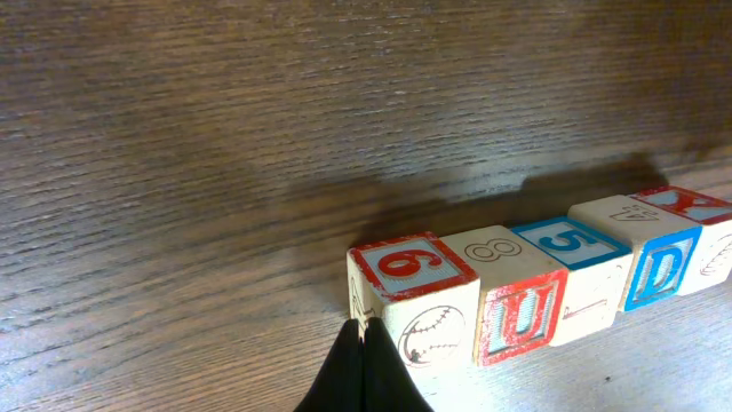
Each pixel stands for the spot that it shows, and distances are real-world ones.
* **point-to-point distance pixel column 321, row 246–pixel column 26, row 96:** 7.5 cm
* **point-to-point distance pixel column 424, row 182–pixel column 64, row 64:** 9.2 cm
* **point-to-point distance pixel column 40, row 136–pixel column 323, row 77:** 6.3 cm
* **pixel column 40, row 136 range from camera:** 7.8 cm
